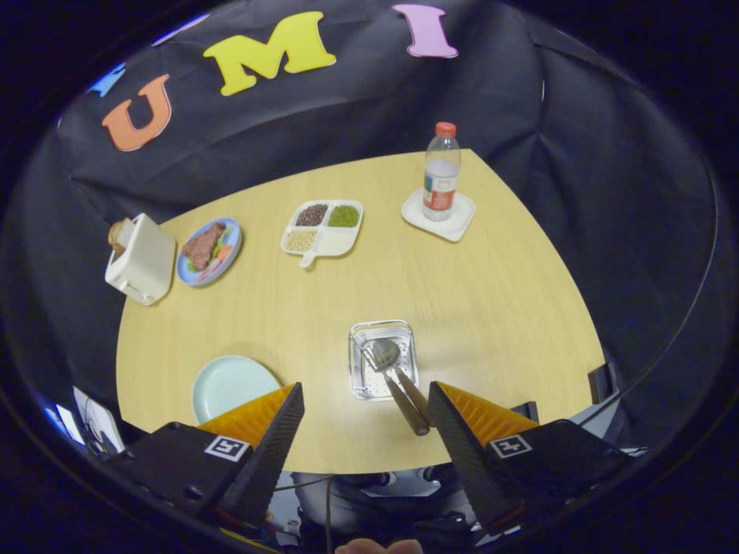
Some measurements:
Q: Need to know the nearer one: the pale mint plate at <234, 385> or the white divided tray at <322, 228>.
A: The pale mint plate
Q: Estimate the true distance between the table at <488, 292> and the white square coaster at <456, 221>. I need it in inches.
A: About 6.8 inches
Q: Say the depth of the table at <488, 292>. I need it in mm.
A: About 367 millimeters
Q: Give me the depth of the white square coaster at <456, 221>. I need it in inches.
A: About 17.6 inches
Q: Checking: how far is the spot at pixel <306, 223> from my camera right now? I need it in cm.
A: About 49.3 centimeters
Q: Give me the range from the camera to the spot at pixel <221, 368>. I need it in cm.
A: About 34.1 centimeters
